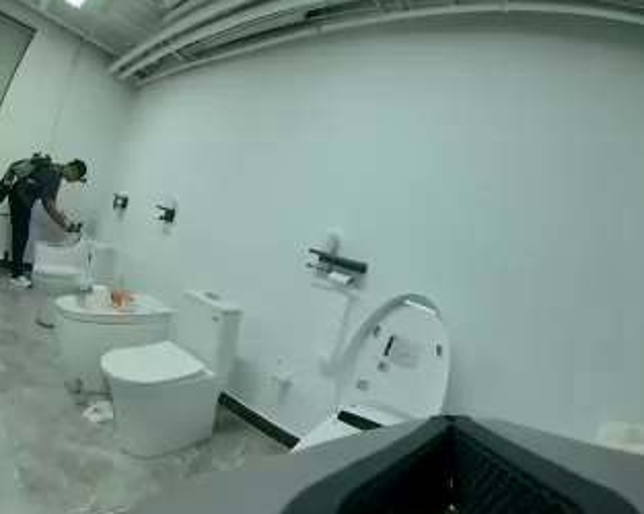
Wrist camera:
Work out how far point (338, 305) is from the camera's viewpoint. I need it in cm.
145.3
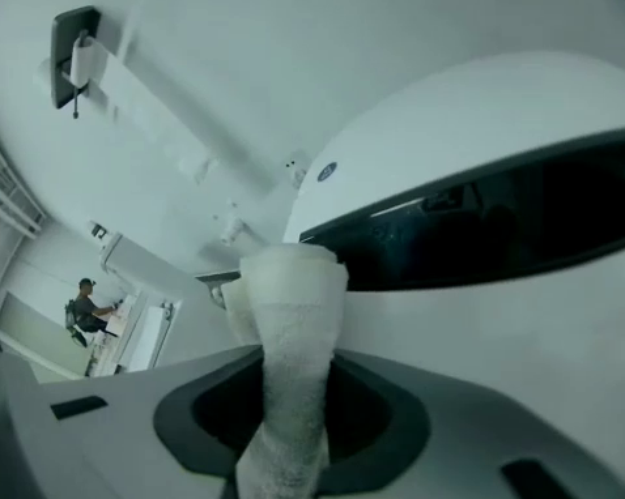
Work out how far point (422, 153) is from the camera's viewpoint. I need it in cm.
10.1
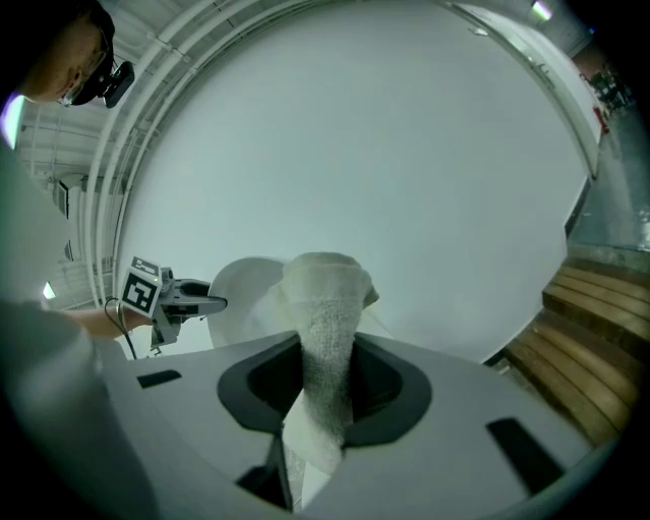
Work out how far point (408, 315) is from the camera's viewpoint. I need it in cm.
49.9
